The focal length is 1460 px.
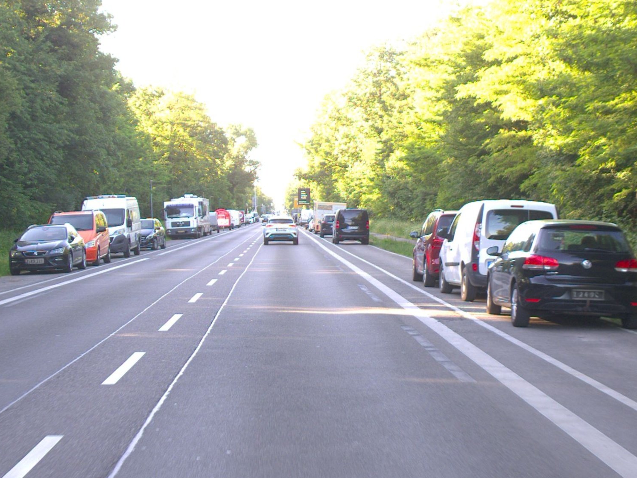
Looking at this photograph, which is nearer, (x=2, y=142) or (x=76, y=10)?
(x=2, y=142)

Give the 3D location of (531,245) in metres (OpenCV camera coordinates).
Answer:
(3.01, 0.09, 20.70)

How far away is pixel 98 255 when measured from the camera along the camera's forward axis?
45.4 m

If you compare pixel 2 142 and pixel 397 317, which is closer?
pixel 397 317

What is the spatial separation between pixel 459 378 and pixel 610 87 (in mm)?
28441

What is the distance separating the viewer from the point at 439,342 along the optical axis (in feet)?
55.3

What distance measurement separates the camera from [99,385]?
41.5 ft

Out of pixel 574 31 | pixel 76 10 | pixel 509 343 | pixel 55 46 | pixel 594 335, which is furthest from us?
pixel 76 10

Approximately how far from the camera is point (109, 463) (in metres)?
8.77

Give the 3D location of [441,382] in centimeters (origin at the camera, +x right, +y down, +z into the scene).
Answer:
(109, 127, 1304)

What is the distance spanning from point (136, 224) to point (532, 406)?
48.0m

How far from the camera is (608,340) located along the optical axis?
1779cm

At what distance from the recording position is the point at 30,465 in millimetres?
8643

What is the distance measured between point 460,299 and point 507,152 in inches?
1462

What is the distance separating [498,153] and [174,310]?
138 feet

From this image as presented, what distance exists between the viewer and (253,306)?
914 inches

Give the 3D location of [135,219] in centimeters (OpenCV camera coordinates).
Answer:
(-733, -77, 5867)

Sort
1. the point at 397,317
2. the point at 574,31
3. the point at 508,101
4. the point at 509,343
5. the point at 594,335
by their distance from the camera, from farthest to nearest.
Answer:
the point at 508,101, the point at 574,31, the point at 397,317, the point at 594,335, the point at 509,343

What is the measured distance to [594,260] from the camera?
63.5 feet

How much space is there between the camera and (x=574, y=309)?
63.8 feet

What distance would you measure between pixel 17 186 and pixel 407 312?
160 feet

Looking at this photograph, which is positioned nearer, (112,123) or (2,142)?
(2,142)

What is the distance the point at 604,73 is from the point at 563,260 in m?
25.0
